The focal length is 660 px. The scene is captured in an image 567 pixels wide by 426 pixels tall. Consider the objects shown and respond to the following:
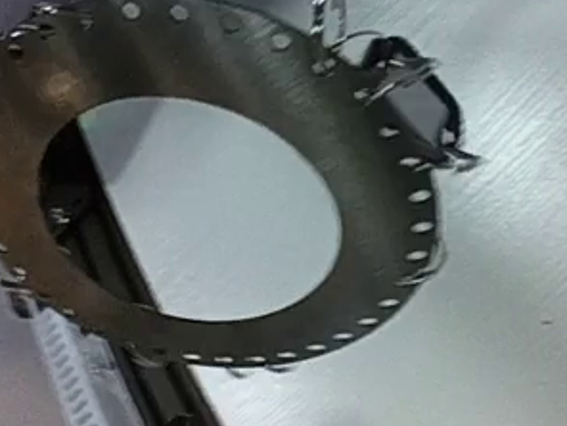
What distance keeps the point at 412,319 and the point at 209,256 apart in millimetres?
159

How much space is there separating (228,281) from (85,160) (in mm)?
210

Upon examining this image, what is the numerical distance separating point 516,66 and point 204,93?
11.02 inches

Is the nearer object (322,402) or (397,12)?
(322,402)

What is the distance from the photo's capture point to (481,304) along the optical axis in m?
0.348

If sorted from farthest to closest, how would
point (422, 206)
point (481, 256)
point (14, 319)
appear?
point (14, 319) → point (481, 256) → point (422, 206)

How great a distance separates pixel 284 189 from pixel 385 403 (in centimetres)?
15.9

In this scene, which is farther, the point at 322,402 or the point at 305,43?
the point at 322,402

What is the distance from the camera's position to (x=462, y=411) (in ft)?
1.105

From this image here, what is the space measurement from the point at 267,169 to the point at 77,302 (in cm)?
26.4

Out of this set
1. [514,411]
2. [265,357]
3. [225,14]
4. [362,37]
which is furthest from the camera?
[362,37]

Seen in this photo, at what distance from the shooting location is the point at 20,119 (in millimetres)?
160

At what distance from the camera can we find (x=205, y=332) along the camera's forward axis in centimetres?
19.9

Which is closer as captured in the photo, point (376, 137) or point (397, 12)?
point (376, 137)

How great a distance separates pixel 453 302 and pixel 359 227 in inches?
8.28

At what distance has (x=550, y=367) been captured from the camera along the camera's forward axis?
0.317m

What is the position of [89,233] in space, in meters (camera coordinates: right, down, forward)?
(-0.164, 0.020, 0.540)

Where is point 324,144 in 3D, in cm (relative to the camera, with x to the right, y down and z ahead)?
(1.0, -1.6, 15.5)

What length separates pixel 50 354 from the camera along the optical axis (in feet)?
1.718

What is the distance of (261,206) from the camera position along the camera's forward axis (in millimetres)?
450

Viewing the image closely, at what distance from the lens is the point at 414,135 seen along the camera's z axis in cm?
15.0

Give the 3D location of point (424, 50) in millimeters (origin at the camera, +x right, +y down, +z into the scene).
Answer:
(92, -106, 413)

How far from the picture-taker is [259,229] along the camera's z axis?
17.50 inches
